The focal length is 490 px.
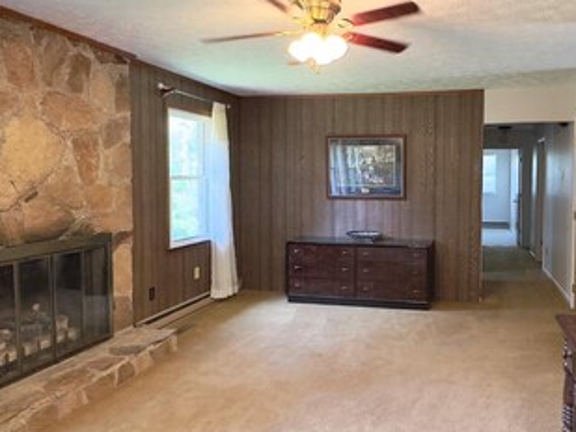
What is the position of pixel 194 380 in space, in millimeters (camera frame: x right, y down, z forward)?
(-579, 1097, 3511)

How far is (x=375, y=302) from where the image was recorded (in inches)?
203

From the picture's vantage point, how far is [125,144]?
420cm

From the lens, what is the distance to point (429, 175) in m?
5.33

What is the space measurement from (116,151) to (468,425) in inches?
126

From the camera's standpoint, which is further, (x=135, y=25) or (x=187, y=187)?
(x=187, y=187)

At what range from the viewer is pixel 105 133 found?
13.1 feet

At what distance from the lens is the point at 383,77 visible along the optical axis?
454 cm

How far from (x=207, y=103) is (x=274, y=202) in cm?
139

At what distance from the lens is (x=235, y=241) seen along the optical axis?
20.1 ft

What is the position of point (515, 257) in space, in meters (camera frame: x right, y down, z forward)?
(3.85, 0.70, 7.77)

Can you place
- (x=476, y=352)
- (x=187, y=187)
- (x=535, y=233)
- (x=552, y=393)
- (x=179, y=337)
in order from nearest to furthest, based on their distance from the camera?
1. (x=552, y=393)
2. (x=476, y=352)
3. (x=179, y=337)
4. (x=187, y=187)
5. (x=535, y=233)

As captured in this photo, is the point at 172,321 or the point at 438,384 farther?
the point at 172,321

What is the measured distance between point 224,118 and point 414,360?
3.32 meters

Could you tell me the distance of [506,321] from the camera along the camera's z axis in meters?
4.45

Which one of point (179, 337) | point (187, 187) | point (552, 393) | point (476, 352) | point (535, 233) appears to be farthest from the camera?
point (535, 233)

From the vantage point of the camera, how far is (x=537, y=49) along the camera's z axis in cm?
331

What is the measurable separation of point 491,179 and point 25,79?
35.9 feet

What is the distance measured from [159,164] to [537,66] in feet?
11.4

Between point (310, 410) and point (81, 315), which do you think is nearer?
point (310, 410)

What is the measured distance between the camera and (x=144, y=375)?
3.67m

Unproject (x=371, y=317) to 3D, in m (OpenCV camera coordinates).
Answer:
(0.86, 0.99, 4.81)

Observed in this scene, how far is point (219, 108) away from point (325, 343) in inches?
110
